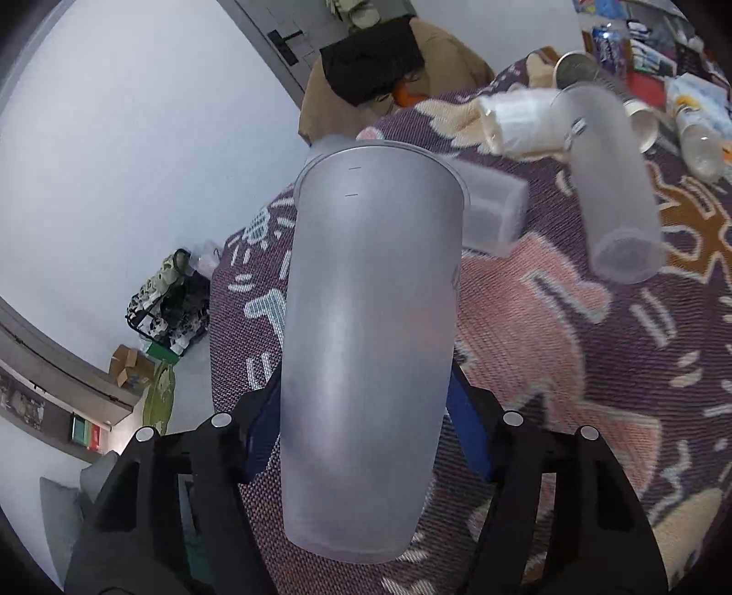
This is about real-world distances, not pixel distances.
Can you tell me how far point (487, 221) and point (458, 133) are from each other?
0.21 m

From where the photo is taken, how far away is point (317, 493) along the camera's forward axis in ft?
0.25

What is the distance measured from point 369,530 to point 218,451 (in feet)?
0.20

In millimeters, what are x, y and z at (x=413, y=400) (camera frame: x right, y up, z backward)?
(15, -35, -85)

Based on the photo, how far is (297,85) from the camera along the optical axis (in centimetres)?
112.5

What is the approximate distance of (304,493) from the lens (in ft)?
0.25

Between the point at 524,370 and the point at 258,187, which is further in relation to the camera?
the point at 258,187

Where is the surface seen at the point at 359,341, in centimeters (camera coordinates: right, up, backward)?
(-0.2, -1.5, -8.5)

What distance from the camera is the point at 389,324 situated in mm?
86

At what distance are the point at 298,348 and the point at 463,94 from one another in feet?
1.32

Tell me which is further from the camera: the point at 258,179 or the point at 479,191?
the point at 258,179

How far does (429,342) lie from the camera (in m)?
0.09

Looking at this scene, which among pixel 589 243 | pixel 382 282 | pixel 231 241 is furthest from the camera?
pixel 231 241

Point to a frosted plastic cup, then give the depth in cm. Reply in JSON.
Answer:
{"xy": [370, 330], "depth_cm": 8.6}

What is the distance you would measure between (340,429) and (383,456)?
0.02 m

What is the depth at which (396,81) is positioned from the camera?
0.64m

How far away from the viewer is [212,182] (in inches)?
50.47

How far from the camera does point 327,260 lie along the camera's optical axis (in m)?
0.09
